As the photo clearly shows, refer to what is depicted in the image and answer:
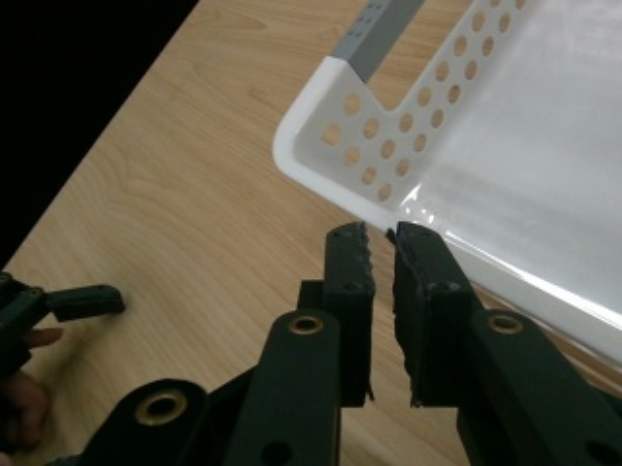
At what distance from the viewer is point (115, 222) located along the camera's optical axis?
13.51 inches

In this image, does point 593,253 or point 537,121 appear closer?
point 593,253

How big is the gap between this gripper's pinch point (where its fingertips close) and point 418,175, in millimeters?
102

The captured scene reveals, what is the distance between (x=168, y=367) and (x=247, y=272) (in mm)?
72

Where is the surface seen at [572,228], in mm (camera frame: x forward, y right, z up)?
(154, 101, 2)

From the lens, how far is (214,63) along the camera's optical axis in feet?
1.172

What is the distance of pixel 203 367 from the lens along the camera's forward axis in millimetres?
233

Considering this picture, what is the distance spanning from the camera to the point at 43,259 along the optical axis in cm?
38.8

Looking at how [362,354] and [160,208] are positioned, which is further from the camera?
[160,208]

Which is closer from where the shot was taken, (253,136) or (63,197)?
(253,136)

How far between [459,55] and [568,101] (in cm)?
5.1

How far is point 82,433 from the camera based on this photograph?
0.267 meters

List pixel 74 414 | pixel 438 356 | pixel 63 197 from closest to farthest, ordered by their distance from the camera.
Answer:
pixel 438 356, pixel 74 414, pixel 63 197

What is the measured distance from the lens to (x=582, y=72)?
17.6 centimetres

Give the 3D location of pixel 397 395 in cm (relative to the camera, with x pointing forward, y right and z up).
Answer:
(16.8, 3.5, -6.6)

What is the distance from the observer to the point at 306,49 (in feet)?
0.966

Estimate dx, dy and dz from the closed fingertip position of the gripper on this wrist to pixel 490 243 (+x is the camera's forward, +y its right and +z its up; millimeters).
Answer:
(59, 57, 2)

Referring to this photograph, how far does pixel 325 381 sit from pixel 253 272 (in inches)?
7.26

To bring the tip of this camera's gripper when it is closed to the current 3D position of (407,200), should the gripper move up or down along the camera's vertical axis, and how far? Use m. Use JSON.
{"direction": "up", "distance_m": 0.022}

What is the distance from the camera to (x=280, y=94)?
0.950 ft

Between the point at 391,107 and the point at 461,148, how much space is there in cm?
5.3

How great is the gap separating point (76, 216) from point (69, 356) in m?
0.131

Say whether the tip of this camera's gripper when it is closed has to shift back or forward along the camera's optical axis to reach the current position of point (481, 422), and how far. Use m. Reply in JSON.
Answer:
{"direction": "back", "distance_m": 0.042}

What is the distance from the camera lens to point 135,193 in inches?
13.58

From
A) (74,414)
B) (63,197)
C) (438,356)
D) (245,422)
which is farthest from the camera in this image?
(63,197)

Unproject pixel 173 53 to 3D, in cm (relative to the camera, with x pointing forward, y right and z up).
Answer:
(40.6, -12.8, 16.9)
